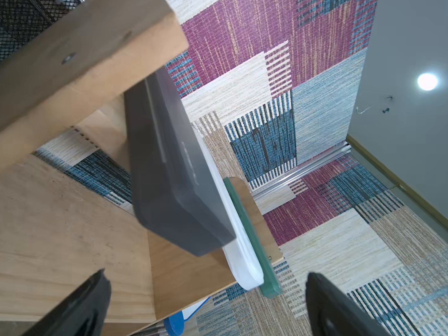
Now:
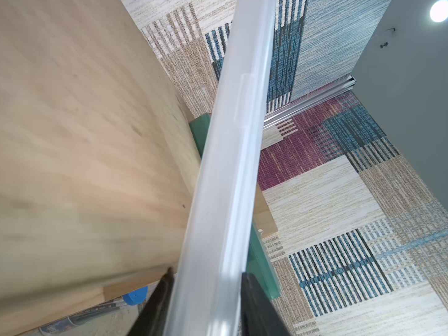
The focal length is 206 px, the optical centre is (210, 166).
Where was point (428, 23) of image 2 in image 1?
[419, 92]
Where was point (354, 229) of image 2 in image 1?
[375, 279]
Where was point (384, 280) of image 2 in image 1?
[418, 334]
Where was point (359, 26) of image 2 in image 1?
[339, 109]
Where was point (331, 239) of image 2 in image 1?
[354, 291]
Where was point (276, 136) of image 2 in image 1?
[289, 194]
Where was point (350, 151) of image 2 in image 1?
[357, 205]
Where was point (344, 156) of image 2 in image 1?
[353, 209]
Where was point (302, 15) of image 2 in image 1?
[291, 108]
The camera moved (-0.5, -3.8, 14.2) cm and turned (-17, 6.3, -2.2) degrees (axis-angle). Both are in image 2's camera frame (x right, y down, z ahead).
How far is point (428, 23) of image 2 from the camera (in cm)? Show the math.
Same point in image 1: (419, 92)
Lens distortion: small, but non-square pixels can throw off triangulation
Depth ≈ 141.9 cm
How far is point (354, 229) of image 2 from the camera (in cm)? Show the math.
Same point in image 1: (375, 279)
Lens distortion: small, but non-square pixels can throw off triangulation
Depth ≈ 59.9 cm
